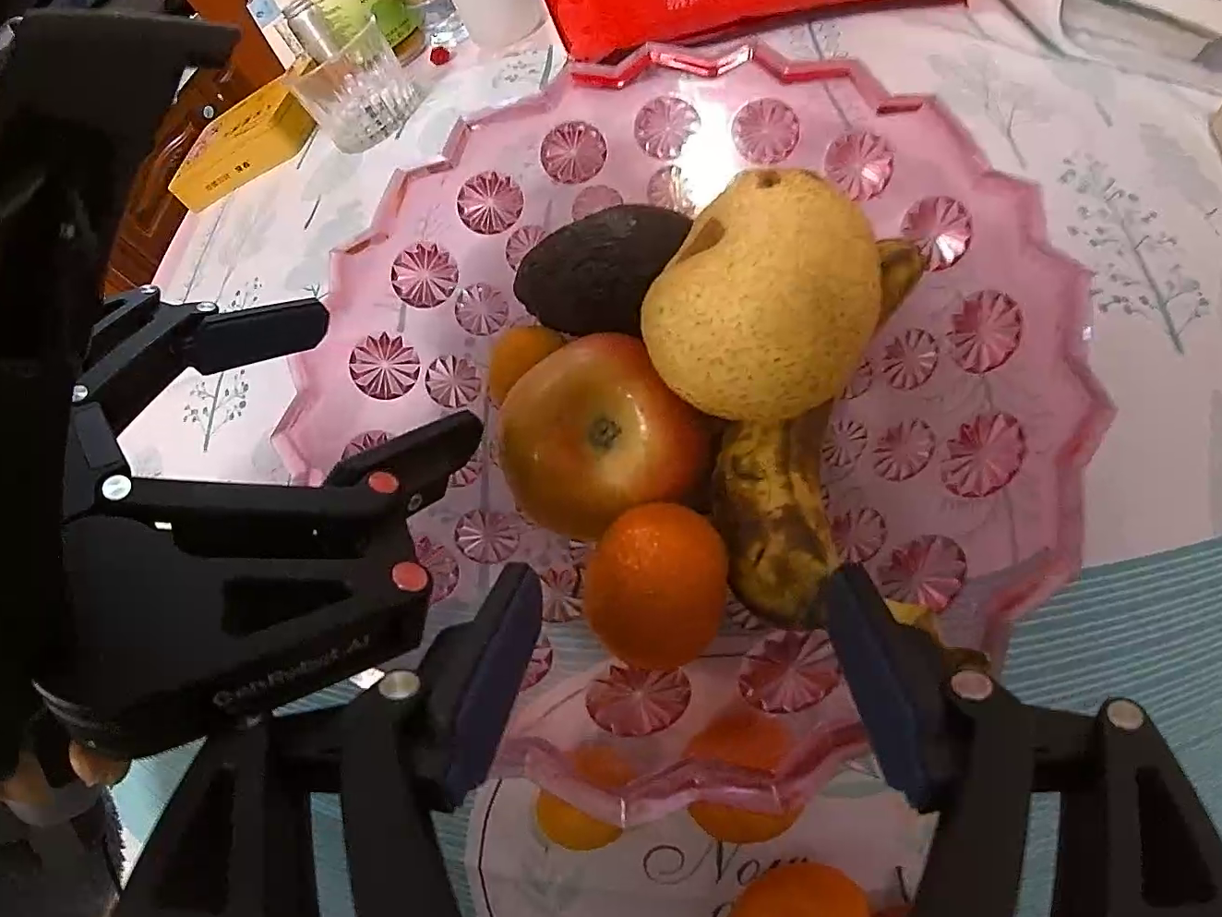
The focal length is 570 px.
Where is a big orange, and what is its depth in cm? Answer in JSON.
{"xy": [656, 585], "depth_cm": 13.5}
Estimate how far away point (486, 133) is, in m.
0.22
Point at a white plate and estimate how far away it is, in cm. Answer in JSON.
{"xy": [581, 898], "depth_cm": 15.5}
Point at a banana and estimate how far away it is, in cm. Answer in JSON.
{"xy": [774, 501], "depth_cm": 15.6}
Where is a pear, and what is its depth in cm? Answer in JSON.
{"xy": [760, 294], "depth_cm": 13.1}
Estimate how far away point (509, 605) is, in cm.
10.1
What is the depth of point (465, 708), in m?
0.07
